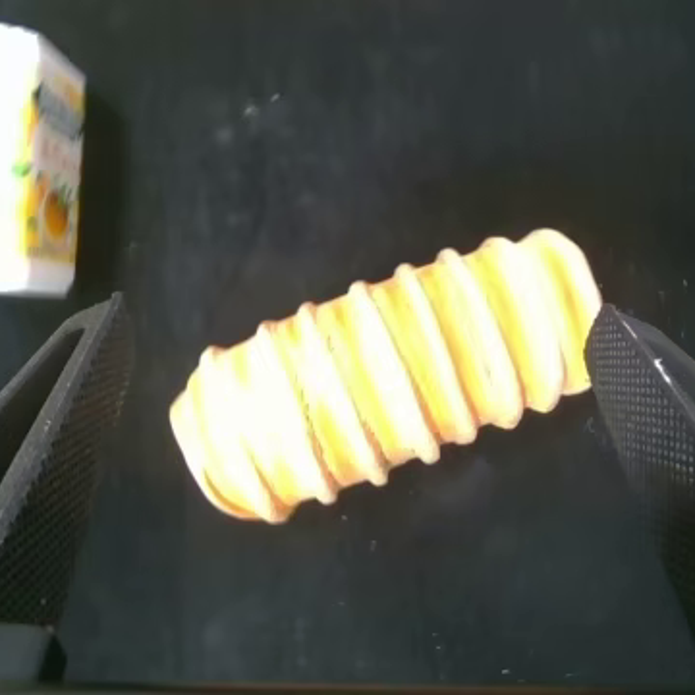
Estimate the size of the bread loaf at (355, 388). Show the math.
Actual span ≈ 13.9 cm
Edge pixels: (187, 460), (596, 287)
Apparent span = √((596 − 187)² + (460 − 287)²) = 444 px
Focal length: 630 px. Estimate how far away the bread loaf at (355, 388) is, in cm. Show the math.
Depth = focal length × actual span ÷ apparent span = 630 × 13.9 ÷ 444 = 19.7 cm
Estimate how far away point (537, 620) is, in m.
0.226
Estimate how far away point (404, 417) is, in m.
0.192
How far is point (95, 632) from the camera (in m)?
0.237
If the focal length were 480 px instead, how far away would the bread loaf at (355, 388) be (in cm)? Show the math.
Depth = focal length × actual span ÷ apparent span = 480 × 13.9 ÷ 444 = 15.0 cm
